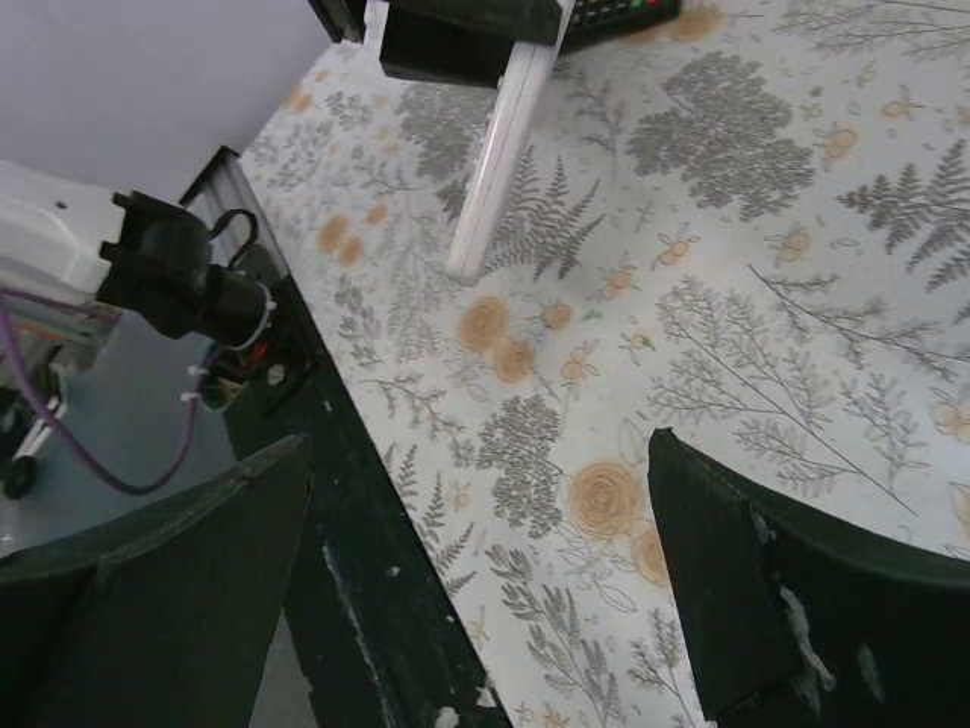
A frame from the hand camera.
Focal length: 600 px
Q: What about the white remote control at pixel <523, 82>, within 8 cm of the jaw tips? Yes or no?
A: No.
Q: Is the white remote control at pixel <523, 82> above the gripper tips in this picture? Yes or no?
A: Yes.
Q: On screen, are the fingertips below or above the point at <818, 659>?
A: Above.
